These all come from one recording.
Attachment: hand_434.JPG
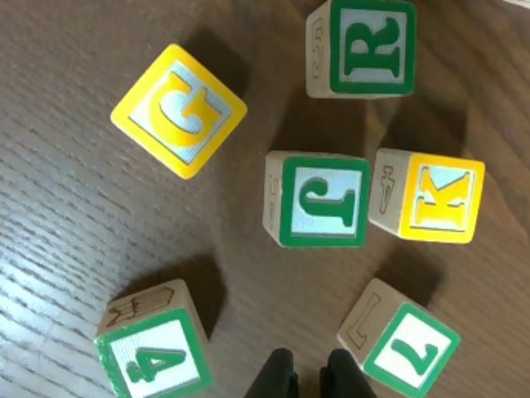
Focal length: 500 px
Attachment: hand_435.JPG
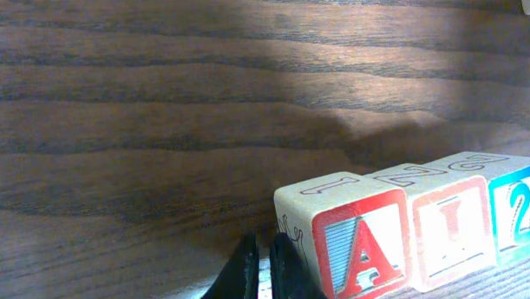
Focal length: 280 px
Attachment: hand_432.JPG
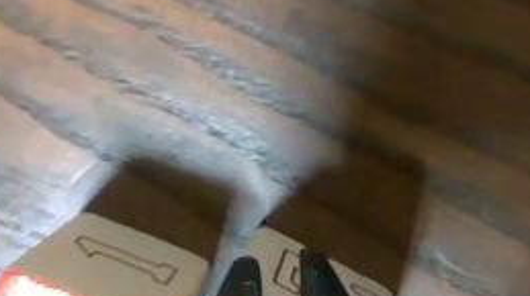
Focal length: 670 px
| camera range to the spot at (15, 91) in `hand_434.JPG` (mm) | 171 |
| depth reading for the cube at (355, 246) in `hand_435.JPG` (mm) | 74 |
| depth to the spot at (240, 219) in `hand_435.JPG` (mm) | 95 |
